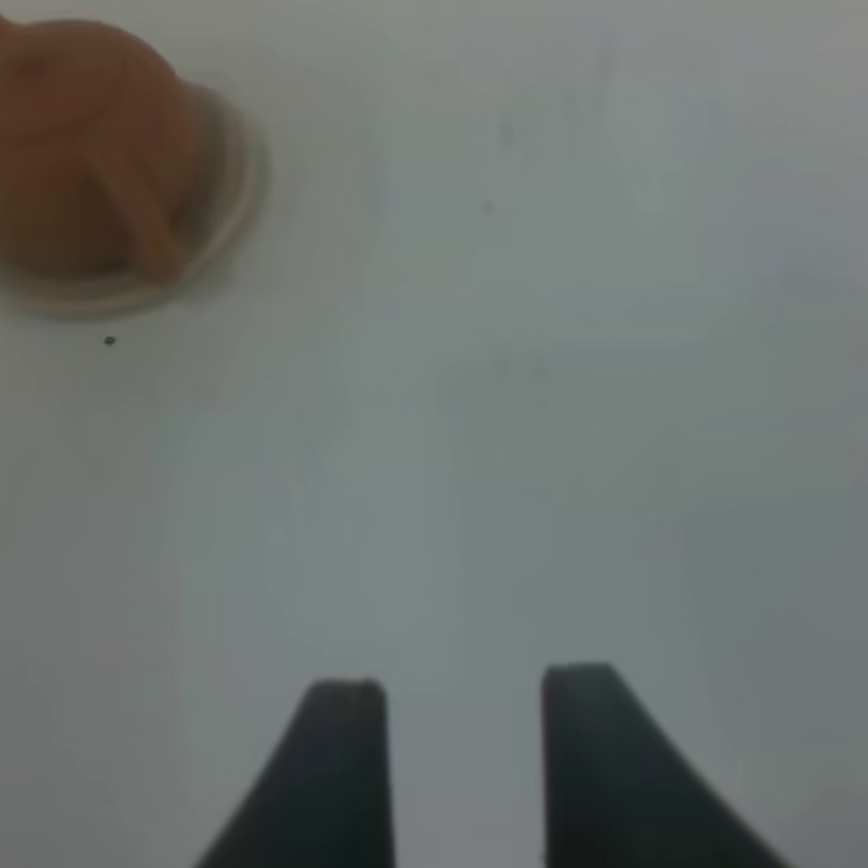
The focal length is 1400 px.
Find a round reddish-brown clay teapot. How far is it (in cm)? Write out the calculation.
Location: (64, 139)
Edges: (46, 274), (86, 23)
Apparent size = √((86 - 46)² + (274 - 23)²) = 254 px
Actual size ≈ 8.3 cm
Depth = focal length · actual size / apparent size = 1400 · 8.3 / 254 = 45.7 cm
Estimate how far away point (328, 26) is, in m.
0.54
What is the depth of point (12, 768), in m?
0.38
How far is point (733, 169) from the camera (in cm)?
45.2
